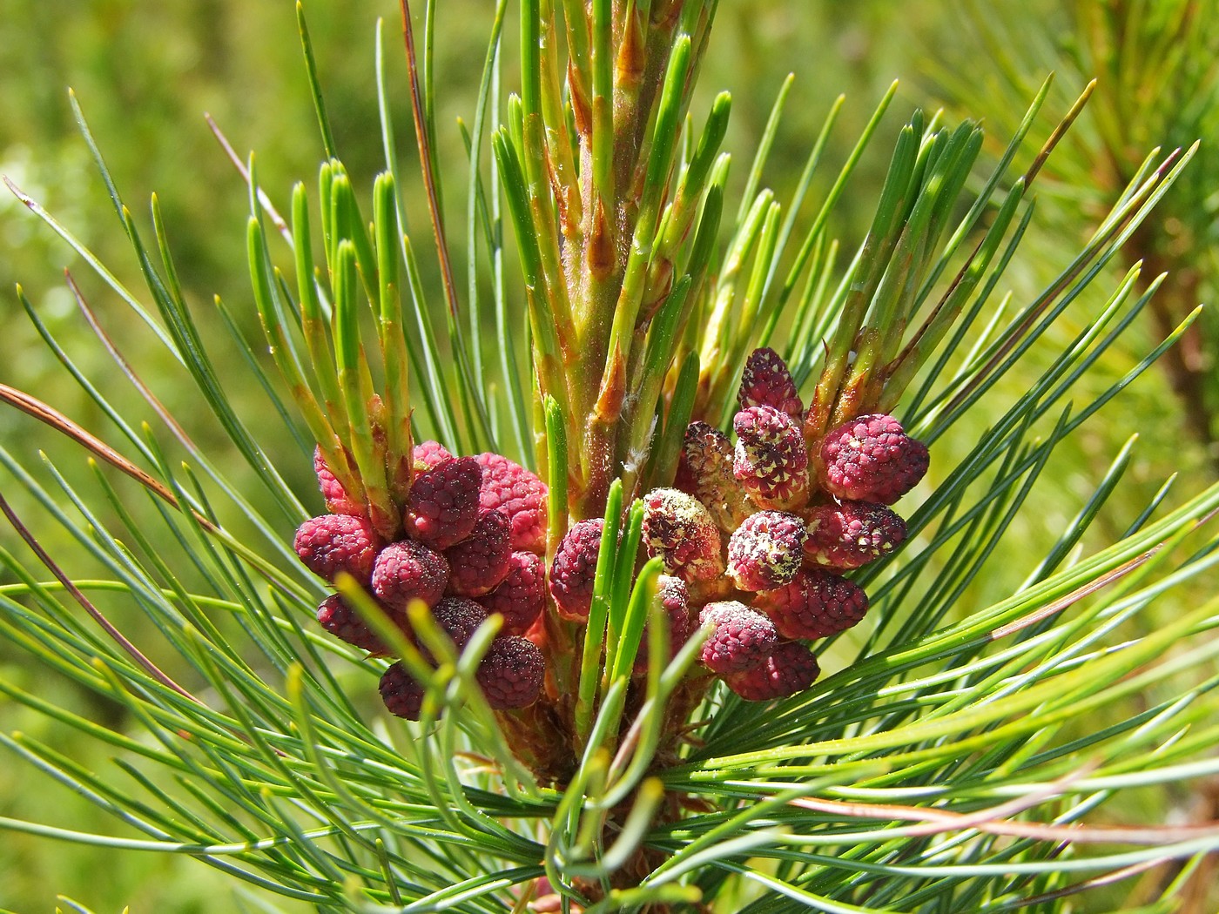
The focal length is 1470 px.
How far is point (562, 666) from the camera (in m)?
0.16
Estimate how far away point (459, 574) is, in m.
0.15
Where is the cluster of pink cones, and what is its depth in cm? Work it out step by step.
Position in the image: (700, 529)
Edges: (319, 607), (895, 514)
Apparent span = √((895 - 319)² + (607 - 514)²) = 583 px
Physical span ≈ 6.0 cm
Depth = focal length · physical span / apparent span = 1470 · 6.0 / 583 = 15.1 cm
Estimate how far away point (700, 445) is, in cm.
16.1
